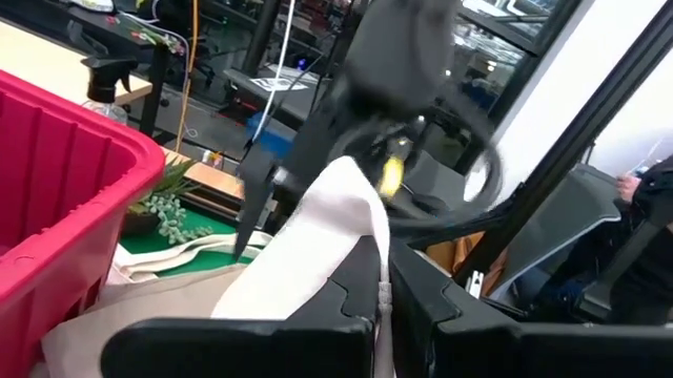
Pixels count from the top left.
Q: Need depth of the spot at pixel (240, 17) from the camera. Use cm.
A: Estimated at 315.6cm.
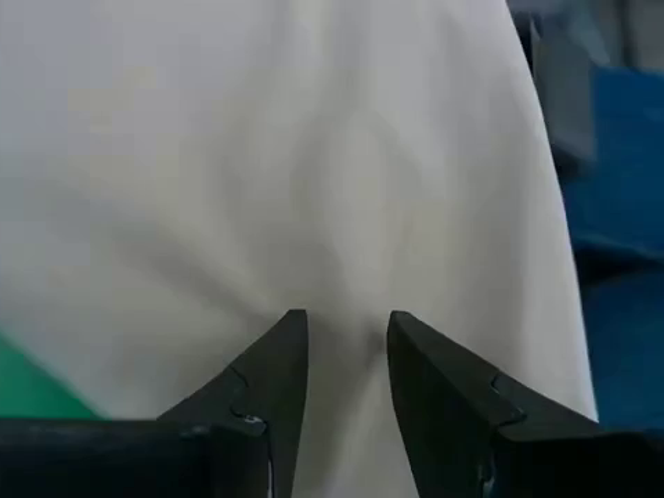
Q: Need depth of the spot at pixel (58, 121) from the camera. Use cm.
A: Estimated at 10.4cm.
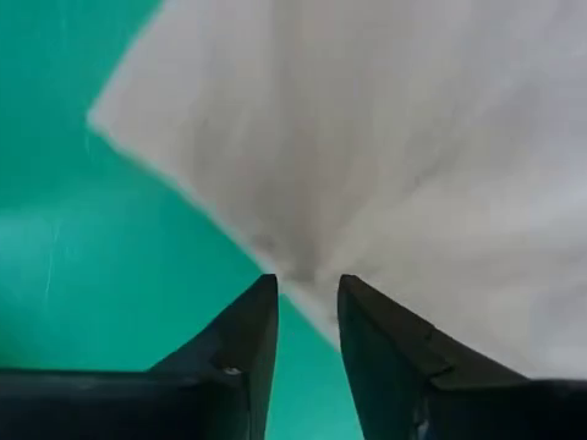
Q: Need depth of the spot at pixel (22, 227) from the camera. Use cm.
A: Estimated at 14.4cm.
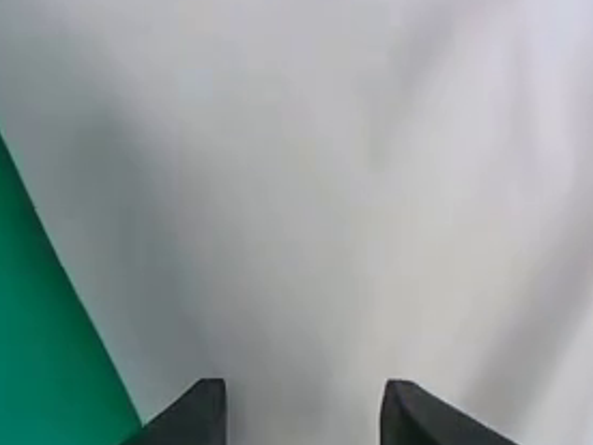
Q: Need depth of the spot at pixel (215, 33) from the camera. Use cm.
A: Estimated at 13.7cm.
